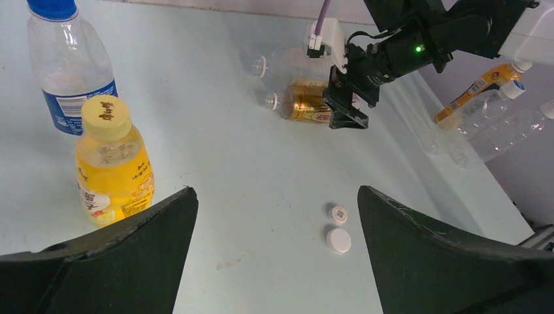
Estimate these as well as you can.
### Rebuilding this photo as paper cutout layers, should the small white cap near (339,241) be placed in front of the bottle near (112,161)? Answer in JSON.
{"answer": "no"}

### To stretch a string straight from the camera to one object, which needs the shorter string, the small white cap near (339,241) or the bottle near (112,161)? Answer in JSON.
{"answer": "the bottle"}

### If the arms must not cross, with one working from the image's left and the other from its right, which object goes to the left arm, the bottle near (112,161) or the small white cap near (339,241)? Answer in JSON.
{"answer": "the bottle"}

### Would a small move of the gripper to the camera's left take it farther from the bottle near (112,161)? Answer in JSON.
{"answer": "no"}

